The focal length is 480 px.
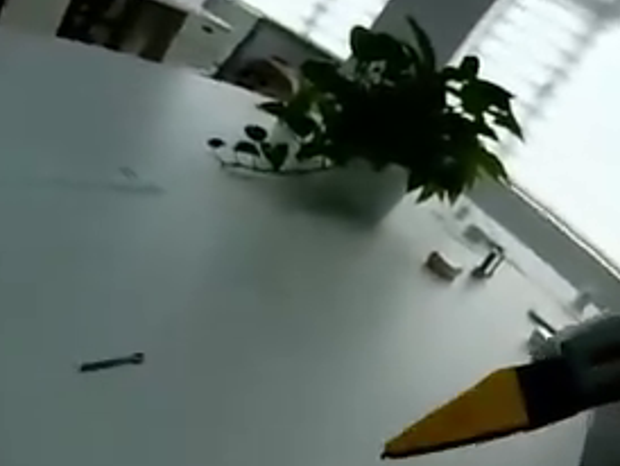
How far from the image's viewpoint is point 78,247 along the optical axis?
1.268 feet

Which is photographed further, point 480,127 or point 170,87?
point 170,87

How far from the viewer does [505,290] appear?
1.029 m

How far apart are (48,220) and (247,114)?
0.776 metres

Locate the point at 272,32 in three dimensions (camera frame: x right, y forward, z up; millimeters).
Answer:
(-198, 2059, 915)

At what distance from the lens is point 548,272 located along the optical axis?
157.6 centimetres

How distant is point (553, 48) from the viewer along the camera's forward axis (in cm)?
223.8

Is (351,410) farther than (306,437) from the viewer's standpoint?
Yes

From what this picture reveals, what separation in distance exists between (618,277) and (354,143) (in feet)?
6.134

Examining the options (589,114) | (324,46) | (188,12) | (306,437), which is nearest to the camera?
(306,437)

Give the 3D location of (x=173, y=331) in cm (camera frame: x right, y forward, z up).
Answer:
(-11.1, 36.6, -7.5)

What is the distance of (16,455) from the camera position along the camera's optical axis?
206 mm

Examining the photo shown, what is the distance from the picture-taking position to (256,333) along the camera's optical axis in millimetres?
422

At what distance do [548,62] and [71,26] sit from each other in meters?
3.356

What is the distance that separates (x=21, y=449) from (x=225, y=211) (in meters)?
0.419

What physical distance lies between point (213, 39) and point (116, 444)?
3.292 m

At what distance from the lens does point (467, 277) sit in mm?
946

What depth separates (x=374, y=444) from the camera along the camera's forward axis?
367 millimetres

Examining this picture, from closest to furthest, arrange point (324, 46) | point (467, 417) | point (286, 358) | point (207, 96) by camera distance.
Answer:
point (467, 417) → point (286, 358) → point (207, 96) → point (324, 46)

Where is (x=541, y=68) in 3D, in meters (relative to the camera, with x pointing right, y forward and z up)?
(1.207, 2.273, 0.930)

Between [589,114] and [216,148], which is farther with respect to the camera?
[589,114]

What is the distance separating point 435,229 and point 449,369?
24.52 inches

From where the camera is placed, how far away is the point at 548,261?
218.1 centimetres
